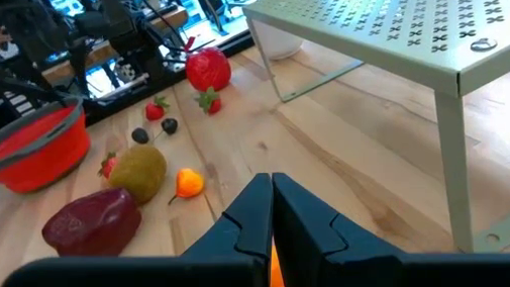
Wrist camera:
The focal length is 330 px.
<question>At what distance from the camera does the dark round fruit near x=170, y=122 appear (inches)?</question>
<answer>20</answer>
<question>Looking at the image, how far left or right of the fingertips is the dark round fruit near x=170, y=122 (inches)?</question>
<answer>5 to the left</answer>
<question>Which side would I find the red bowl near x=37, y=148 on relative to my fingers, left or right?</question>
<answer>left</answer>
